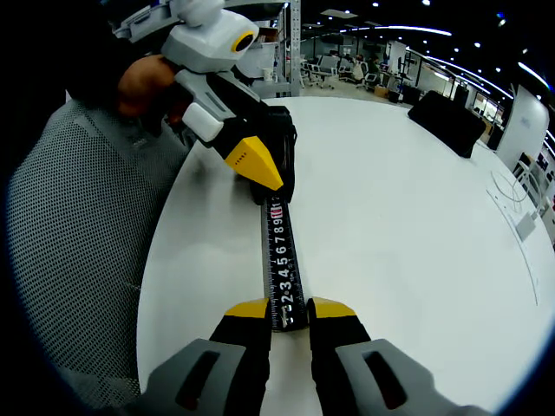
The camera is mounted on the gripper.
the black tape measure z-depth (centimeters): 12
